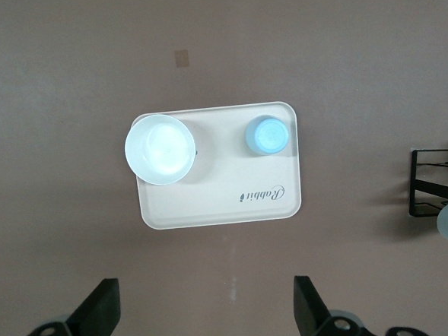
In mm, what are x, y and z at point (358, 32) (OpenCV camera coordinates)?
(244, -246, 531)

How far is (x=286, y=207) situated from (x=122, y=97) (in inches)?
14.68

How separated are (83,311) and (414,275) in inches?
26.22

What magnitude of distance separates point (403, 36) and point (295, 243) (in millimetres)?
433

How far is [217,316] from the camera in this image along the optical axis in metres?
0.600

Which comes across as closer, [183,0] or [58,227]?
[183,0]

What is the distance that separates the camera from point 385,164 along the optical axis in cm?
56.1

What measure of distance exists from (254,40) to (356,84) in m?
0.204

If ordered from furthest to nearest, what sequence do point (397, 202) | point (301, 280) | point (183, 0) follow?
point (397, 202) → point (183, 0) → point (301, 280)

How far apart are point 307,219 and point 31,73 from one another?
1.923 feet

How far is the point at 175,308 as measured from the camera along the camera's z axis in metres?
0.598

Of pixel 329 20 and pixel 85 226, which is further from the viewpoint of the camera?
pixel 85 226

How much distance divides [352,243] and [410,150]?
21.1 cm

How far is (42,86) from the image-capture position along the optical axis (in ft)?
1.783

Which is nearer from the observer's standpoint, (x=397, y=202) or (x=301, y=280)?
(x=301, y=280)

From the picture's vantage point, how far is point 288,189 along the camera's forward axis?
56.5cm

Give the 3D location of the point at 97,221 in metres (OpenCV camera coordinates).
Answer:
(-0.248, 0.105, 0.576)

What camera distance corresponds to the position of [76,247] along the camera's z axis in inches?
22.92

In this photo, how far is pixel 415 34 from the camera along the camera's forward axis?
0.531 meters

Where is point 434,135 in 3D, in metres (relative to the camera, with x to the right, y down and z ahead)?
(0.402, -0.062, 0.554)

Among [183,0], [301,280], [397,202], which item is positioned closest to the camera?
[301,280]

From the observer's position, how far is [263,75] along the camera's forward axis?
0.541 meters

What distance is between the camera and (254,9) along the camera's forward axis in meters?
0.526
